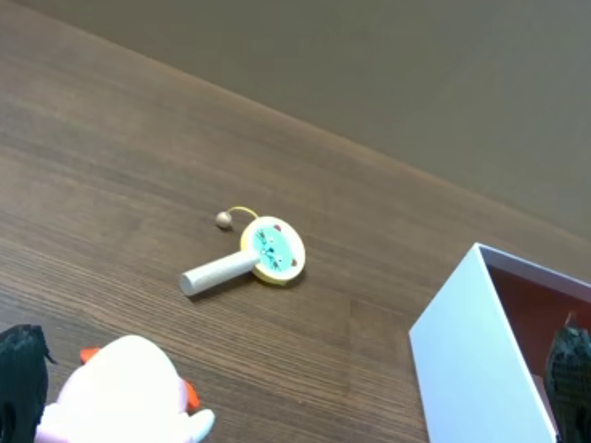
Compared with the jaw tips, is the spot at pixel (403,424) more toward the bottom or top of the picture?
Bottom.

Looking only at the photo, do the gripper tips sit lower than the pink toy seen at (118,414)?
No.

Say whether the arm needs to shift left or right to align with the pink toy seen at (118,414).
Left.

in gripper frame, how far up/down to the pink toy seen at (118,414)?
Down by 107 mm.

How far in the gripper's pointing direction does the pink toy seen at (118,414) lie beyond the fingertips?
Around 71 mm.

